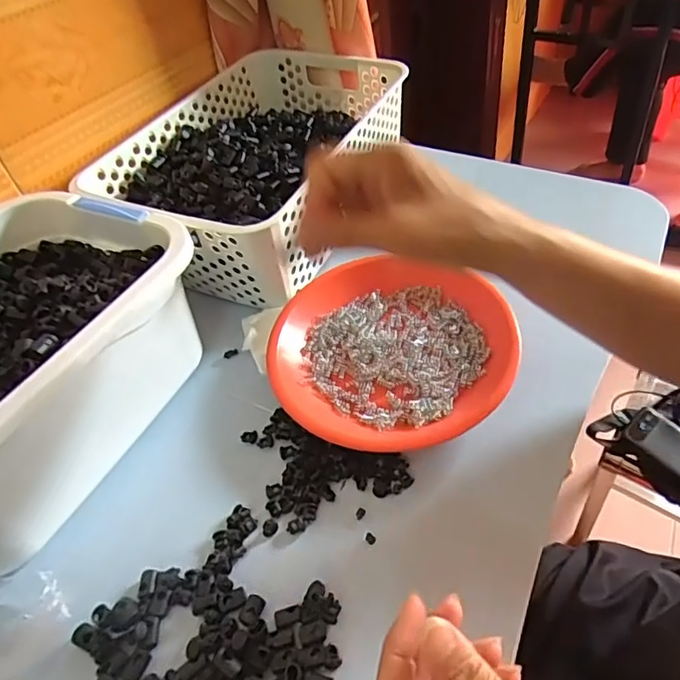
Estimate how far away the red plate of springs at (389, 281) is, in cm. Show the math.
Opposite edges: (266, 354), (521, 354)
Physical span: about 21.3 cm
Span in the image = 521 - 266 = 255 px
Focal length: about 540 px
Depth = focal length * physical span / span in the image = 540 * 21.3 / 255 = 45.1 cm
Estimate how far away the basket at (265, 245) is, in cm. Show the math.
Opposite edges: (386, 59), (193, 290)
Physical span: about 31.3 cm
Span in the image = sqrt((386 - 193)^2 + (290 - 59)^2) = 301 px
Depth = focal length * physical span / span in the image = 540 * 31.3 / 301 = 56.2 cm
